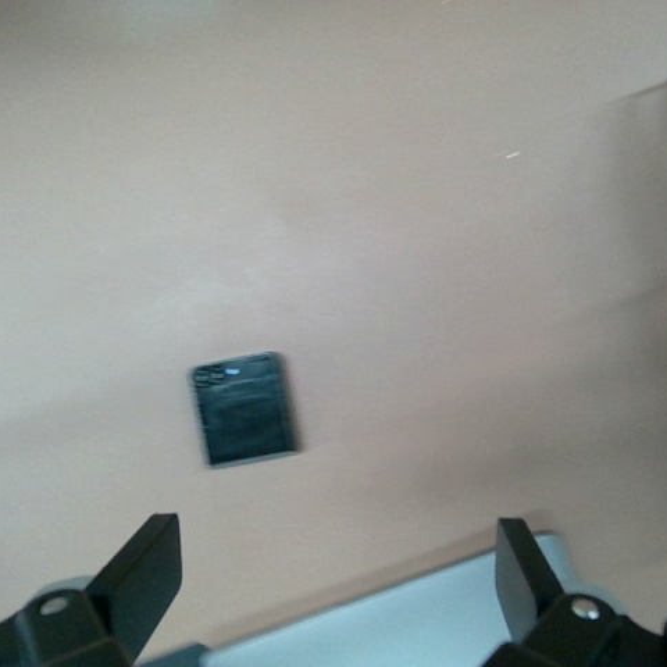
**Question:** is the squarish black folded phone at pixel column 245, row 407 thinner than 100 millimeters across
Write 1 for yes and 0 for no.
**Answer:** 1

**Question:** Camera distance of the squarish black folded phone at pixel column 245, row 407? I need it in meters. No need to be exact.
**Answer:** 0.44 meters

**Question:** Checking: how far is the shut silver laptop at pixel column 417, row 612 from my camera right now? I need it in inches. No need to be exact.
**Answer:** 17 inches

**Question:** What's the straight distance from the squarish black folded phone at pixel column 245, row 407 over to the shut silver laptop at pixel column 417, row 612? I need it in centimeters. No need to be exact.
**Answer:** 22 centimeters

